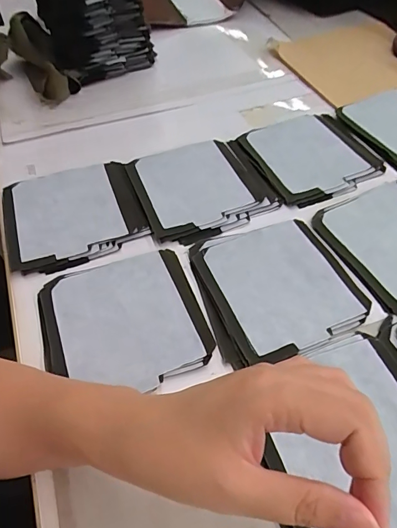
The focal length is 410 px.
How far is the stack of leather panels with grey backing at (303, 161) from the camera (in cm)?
49.7
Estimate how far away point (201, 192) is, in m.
0.458
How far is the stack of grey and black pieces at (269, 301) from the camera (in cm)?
37.6
